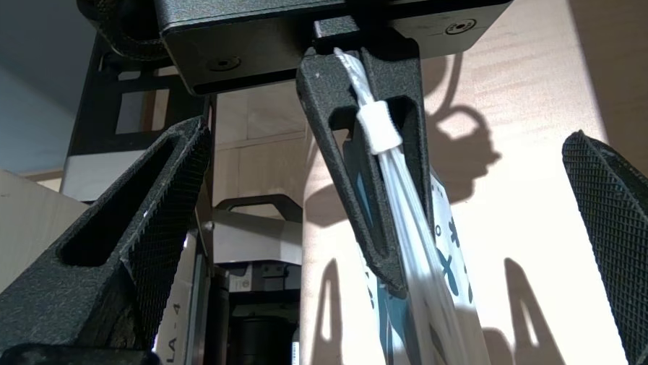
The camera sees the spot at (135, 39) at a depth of 20.2in.
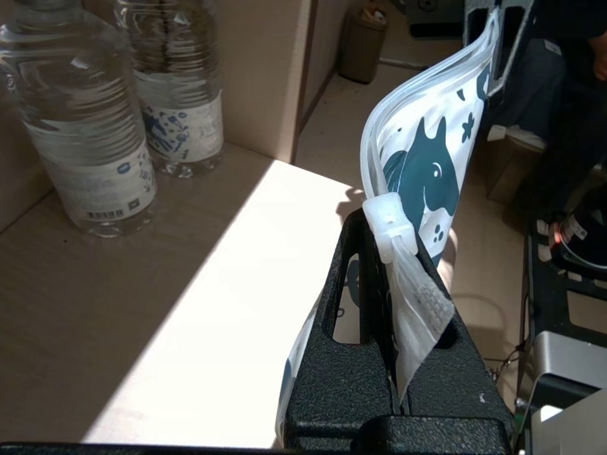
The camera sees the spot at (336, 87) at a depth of 83.2in.
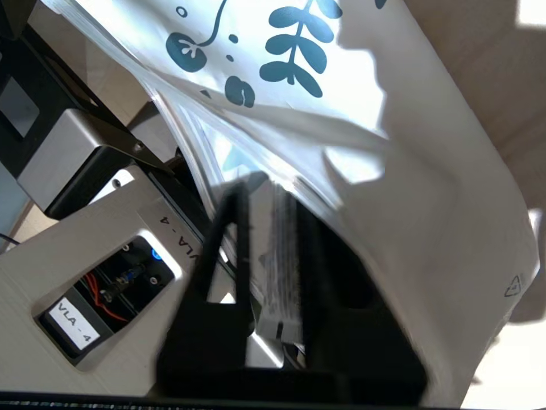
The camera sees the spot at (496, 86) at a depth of 6.7in.
